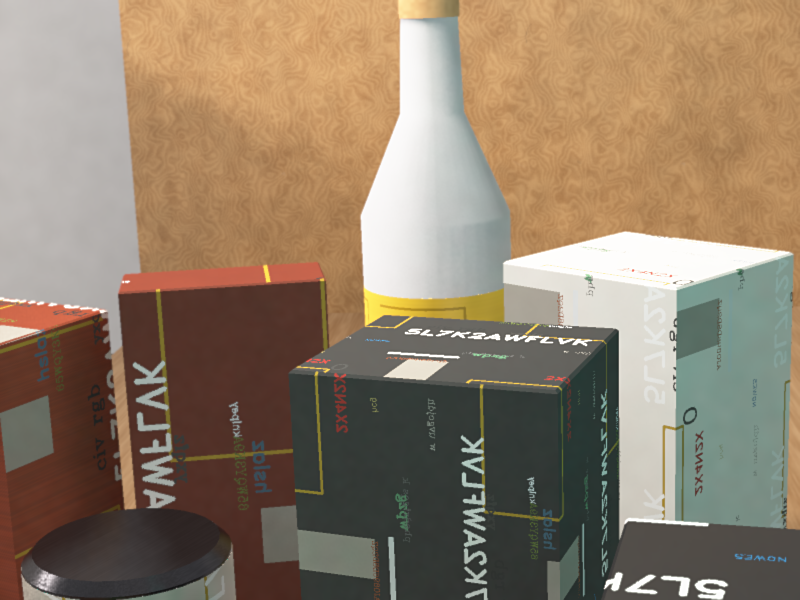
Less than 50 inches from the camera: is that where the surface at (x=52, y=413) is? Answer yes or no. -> Yes
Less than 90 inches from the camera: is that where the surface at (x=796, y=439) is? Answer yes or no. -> Yes
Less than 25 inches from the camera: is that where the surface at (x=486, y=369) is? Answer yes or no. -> Yes
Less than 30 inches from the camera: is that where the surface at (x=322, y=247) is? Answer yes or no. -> No
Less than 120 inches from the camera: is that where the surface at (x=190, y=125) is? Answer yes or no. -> Yes
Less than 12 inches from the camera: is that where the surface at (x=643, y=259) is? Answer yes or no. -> No
